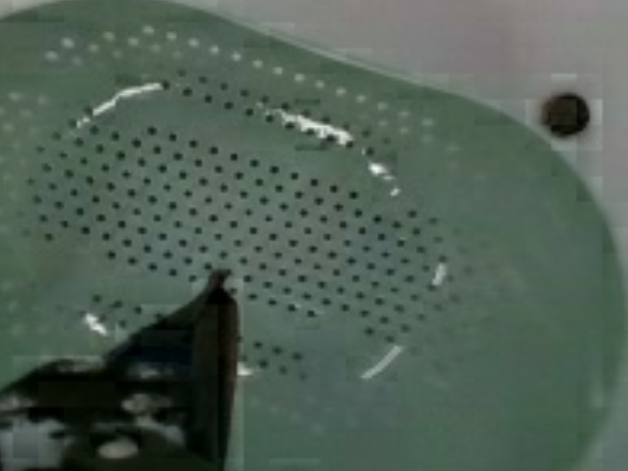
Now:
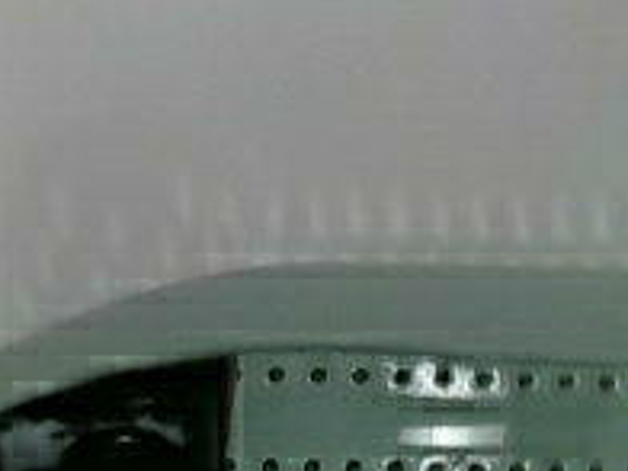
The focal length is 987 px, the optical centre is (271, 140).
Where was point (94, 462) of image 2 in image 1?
on the gripper
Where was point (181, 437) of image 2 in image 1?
on the gripper
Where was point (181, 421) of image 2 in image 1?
on the gripper
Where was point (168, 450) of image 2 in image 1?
on the gripper
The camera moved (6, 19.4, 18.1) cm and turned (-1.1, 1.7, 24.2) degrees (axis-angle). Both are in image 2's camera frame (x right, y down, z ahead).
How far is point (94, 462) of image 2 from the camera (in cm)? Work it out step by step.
Match in image 1: it moves with the camera, so can't triangulate
Estimated depth ≈ 10.1 cm
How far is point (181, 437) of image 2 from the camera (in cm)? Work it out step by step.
Match in image 1: it moves with the camera, so can't triangulate
Estimated depth ≈ 11.0 cm
